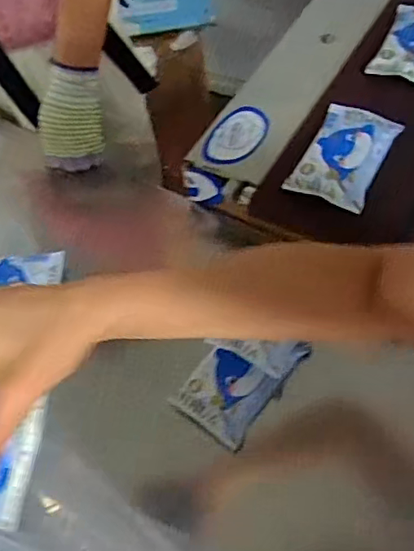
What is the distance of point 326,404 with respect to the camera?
0.735 meters

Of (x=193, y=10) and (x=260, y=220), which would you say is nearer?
(x=260, y=220)

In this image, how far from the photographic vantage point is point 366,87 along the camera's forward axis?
673 millimetres

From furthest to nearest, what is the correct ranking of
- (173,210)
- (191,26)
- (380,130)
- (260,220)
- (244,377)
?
1. (191,26)
2. (173,210)
3. (260,220)
4. (380,130)
5. (244,377)

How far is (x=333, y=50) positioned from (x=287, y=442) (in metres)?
0.540

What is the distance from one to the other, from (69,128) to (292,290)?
48.1 centimetres

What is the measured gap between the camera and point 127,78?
0.815 m

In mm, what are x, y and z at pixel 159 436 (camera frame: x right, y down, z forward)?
(-63, 213, 735)

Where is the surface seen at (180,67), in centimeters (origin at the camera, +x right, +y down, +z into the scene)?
(-6.0, -47.2, 125.8)

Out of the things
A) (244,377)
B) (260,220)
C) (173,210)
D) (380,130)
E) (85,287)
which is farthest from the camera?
(173,210)

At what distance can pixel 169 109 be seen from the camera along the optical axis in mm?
1315

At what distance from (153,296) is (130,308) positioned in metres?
0.015

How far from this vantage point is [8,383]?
278 millimetres

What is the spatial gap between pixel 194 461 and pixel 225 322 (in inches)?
17.22

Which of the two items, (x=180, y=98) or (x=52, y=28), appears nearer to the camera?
(x=52, y=28)

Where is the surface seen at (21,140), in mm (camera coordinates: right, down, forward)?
(-269, -196, 810)

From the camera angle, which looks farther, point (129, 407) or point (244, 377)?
point (129, 407)

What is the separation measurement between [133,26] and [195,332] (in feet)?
3.476

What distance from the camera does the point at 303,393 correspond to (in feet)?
2.416

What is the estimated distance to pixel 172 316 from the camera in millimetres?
335

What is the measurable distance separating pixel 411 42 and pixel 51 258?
531 mm

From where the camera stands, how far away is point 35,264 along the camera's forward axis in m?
0.681

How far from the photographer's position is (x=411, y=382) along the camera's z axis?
2.339 ft
